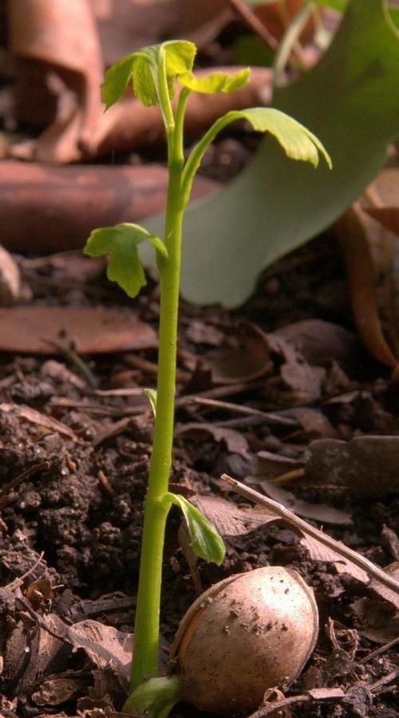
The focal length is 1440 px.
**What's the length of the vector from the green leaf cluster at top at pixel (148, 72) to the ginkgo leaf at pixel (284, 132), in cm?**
Straight line: 2.0 cm.

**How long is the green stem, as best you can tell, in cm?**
I make the green stem about 7.0 cm.

